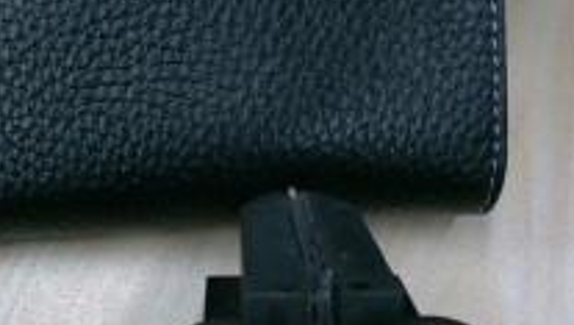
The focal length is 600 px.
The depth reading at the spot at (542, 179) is 12.9 centimetres.
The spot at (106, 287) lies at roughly 11.0 centimetres from the camera.
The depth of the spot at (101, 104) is 10.6 centimetres.
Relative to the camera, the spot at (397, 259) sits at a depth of 11.8 centimetres.
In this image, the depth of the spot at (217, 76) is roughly 10.8 centimetres.
